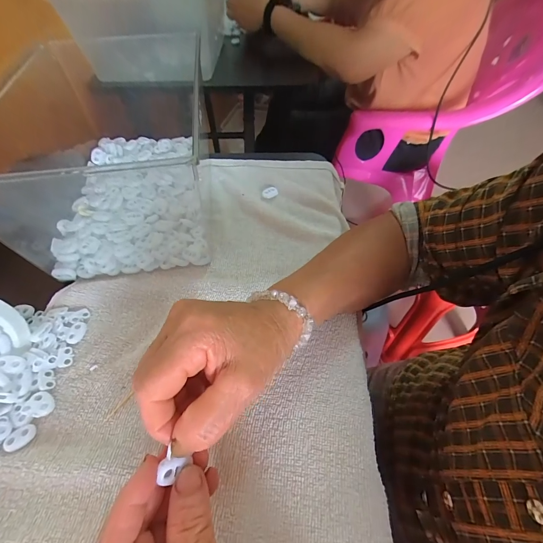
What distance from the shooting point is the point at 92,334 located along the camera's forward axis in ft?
0.96

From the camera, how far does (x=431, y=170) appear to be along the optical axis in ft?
3.27

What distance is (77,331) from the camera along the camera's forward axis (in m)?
0.29

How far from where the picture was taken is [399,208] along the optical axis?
311mm

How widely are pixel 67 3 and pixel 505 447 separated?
1.25m

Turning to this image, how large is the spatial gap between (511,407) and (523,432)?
0.01 m

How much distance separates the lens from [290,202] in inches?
15.54

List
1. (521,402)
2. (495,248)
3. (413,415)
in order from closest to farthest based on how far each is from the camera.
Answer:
(521,402), (495,248), (413,415)

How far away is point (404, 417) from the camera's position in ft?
1.17

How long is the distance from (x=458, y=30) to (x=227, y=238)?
0.77 m

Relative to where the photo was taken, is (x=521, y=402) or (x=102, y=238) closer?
(x=521, y=402)

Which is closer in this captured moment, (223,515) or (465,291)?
(223,515)

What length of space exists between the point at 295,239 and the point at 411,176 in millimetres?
901

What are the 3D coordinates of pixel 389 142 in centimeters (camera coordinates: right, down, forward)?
(35.2, -38.5, 88.6)

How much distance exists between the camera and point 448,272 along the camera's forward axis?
0.28 m

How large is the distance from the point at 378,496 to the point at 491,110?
2.844ft

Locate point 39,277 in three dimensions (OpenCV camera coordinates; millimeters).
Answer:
(-239, 6, 304)

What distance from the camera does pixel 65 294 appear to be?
0.31 metres

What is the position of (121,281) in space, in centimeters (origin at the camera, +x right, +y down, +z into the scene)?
(-16.3, 1.1, 32.2)

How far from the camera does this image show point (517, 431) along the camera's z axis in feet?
0.65

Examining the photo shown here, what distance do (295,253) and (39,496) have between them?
0.990 ft

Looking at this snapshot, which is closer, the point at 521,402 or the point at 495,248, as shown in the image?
the point at 521,402

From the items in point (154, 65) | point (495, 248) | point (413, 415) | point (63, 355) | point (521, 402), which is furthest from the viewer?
point (154, 65)
